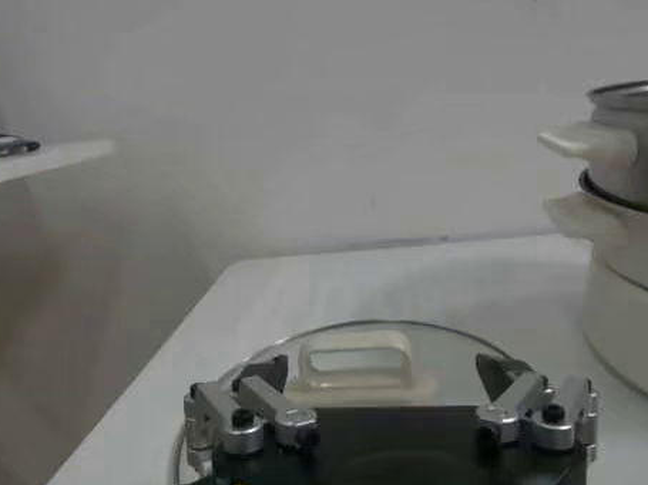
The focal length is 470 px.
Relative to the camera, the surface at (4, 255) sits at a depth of 869 millimetres.
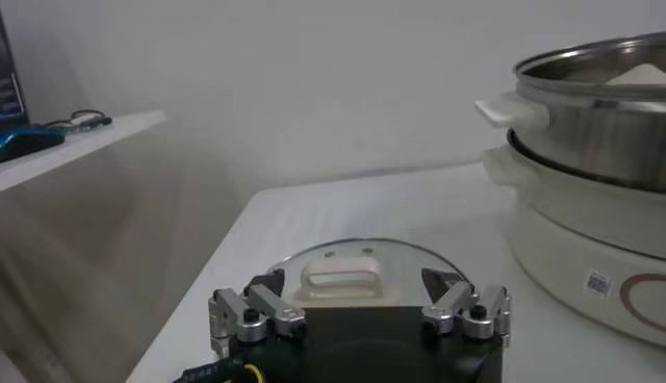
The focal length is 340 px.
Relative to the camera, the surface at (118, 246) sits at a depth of 928 millimetres.
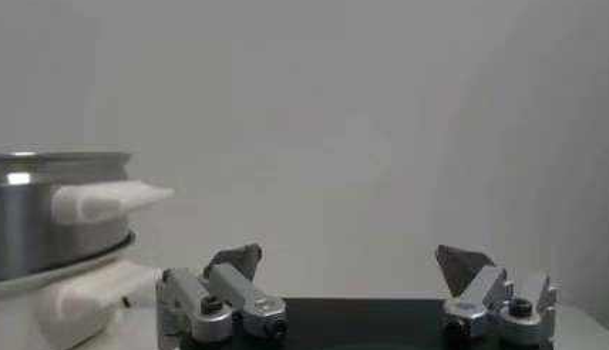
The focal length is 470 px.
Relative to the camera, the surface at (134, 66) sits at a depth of 686 millimetres.
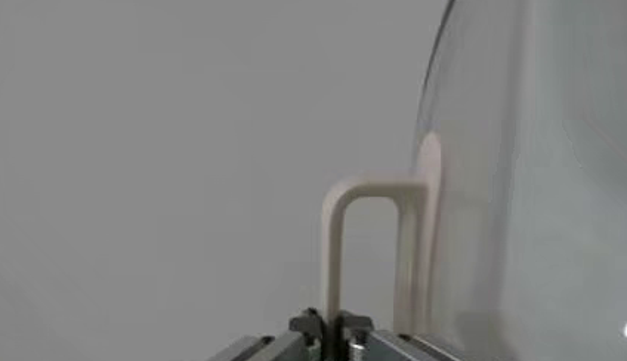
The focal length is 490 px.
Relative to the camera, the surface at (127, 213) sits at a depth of 628 millimetres.
